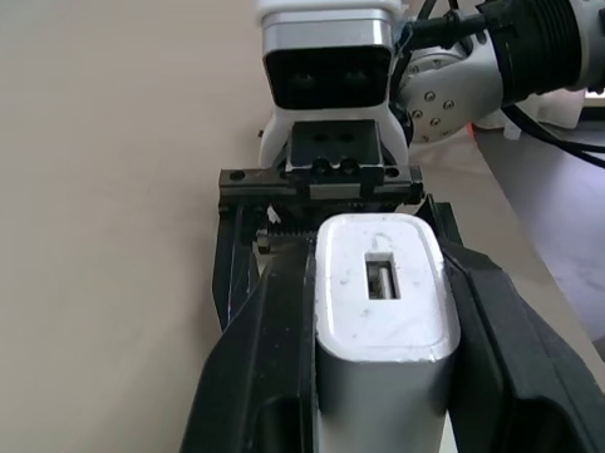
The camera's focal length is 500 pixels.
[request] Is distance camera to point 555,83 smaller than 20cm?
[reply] No
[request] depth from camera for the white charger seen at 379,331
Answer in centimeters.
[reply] 7.4cm
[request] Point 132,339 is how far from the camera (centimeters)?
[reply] 20.8cm
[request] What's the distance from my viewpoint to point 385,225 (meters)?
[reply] 0.096m
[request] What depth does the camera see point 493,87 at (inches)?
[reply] 10.5in
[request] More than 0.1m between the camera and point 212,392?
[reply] No
